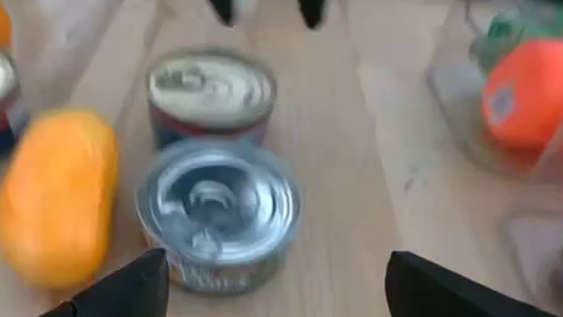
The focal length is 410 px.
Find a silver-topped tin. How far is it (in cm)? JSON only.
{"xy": [218, 214], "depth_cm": 20.7}
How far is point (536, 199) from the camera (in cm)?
23.9
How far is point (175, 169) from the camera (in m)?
0.215
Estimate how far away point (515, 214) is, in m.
0.269
